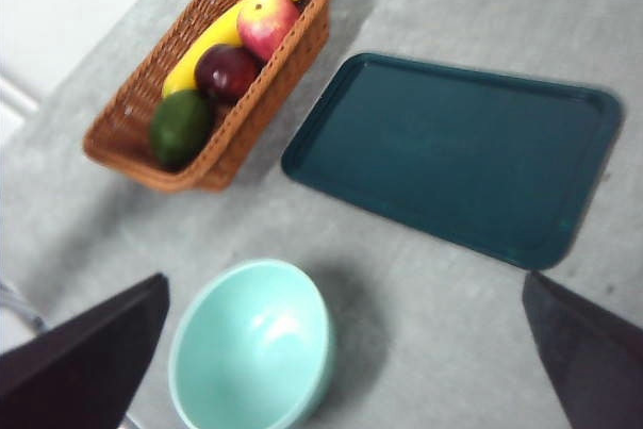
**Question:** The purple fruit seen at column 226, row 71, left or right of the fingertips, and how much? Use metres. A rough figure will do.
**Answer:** Left 0.12 metres.

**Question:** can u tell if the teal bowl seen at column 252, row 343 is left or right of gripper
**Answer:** Left.

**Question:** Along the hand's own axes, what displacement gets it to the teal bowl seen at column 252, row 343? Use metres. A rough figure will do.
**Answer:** Left 0.07 metres / down 0.19 metres / forward 0.20 metres.

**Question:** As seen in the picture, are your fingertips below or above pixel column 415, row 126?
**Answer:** Below.

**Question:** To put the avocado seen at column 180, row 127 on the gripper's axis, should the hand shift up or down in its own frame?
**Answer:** Down.

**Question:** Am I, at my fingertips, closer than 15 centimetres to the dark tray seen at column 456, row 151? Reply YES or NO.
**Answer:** NO.

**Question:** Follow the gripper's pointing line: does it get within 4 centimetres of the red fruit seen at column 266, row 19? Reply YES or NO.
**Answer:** NO.

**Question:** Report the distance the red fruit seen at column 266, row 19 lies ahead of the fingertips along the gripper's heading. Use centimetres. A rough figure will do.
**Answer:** 41 centimetres.

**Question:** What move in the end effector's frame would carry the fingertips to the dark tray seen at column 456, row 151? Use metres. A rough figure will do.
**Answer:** Right 0.09 metres / down 0.06 metres / forward 0.28 metres.

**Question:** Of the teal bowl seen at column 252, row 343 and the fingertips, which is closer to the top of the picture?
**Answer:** The fingertips.

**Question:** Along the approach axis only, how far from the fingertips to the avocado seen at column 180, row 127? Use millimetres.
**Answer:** 367 millimetres.

